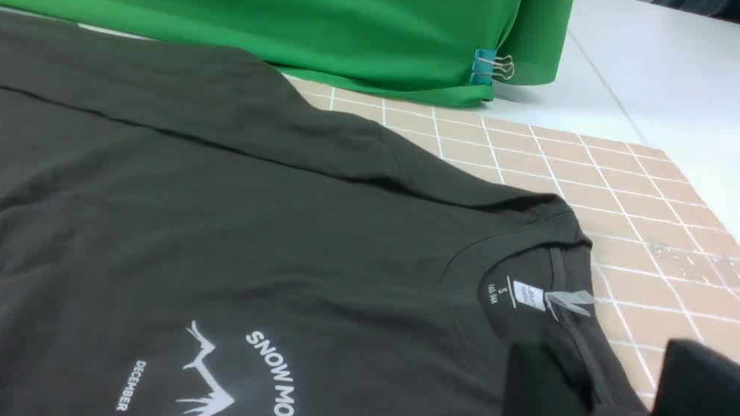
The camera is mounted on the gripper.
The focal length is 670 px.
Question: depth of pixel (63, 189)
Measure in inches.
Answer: About 16 in.

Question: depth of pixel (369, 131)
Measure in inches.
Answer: About 22 in.

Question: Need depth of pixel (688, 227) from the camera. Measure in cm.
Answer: About 54 cm.

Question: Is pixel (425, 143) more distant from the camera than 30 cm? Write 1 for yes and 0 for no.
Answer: 1

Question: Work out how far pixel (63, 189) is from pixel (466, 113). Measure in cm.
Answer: About 36 cm.

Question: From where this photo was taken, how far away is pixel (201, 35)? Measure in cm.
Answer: About 63 cm.

